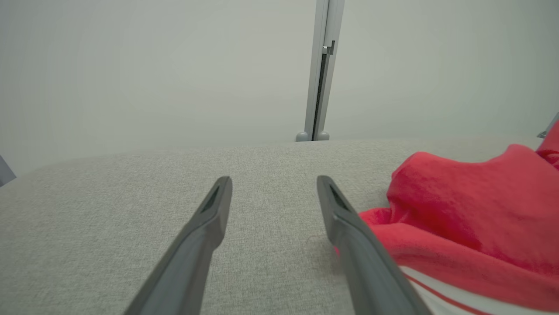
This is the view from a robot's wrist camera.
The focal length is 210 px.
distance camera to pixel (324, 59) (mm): 610
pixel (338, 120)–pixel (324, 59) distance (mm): 191
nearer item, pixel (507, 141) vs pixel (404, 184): pixel (404, 184)
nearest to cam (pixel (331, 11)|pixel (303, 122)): pixel (331, 11)
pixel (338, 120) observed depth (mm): 704
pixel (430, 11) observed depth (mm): 552
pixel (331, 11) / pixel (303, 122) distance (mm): 303
